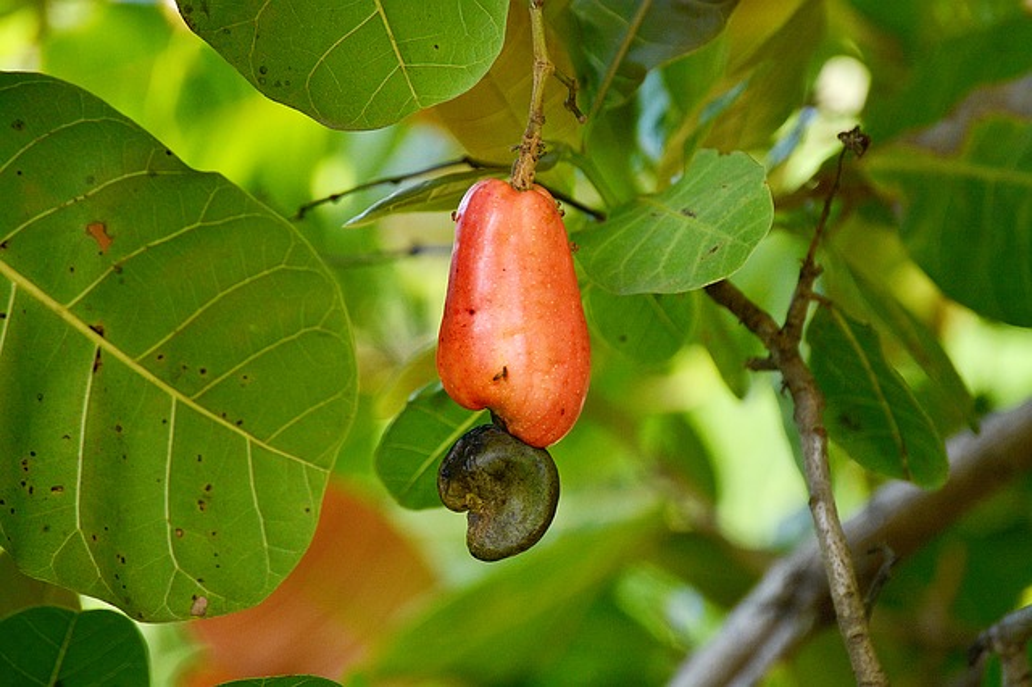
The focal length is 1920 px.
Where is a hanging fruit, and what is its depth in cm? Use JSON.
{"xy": [515, 315], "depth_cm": 50.8}
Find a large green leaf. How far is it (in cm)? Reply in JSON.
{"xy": [682, 229], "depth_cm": 55.0}
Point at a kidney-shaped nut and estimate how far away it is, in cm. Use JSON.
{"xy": [499, 491], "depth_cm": 50.7}
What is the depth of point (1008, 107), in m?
0.724
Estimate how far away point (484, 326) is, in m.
0.507
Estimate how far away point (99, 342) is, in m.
0.566
